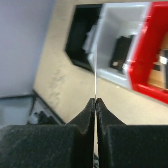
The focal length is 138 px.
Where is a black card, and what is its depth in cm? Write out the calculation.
Pixel: (121, 52)
Endpoints: (115, 68), (125, 37)
Size in the image = sqrt((125 - 115)^2 + (68 - 37)^2) = 33 px
True size: about 8.9 cm
Distance from the camera = focal length * true size / size in the image = 138 * 8.9 / 33 = 37.2 cm
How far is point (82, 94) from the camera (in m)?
0.486
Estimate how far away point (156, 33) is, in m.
0.285
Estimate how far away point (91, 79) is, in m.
0.460
